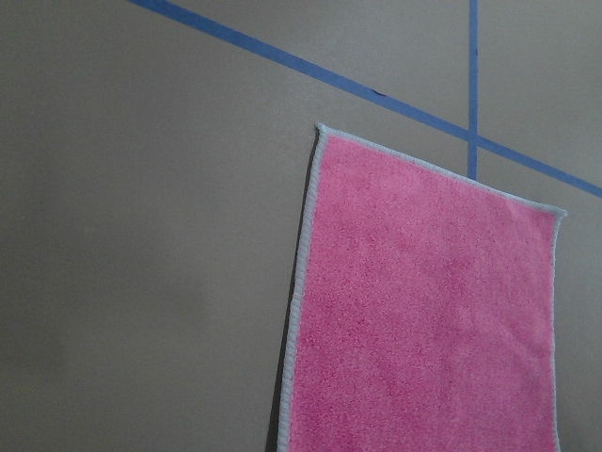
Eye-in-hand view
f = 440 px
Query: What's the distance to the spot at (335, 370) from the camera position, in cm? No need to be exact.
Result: Close to 27 cm.
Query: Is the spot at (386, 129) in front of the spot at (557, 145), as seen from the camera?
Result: yes
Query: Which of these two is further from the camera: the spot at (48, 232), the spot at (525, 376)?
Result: The spot at (525, 376) is deeper.
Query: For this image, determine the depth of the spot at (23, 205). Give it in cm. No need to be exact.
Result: I'd say 21 cm.
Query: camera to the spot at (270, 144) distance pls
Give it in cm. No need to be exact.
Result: Close to 28 cm.
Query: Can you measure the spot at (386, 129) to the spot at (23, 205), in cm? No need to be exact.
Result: They're about 23 cm apart.
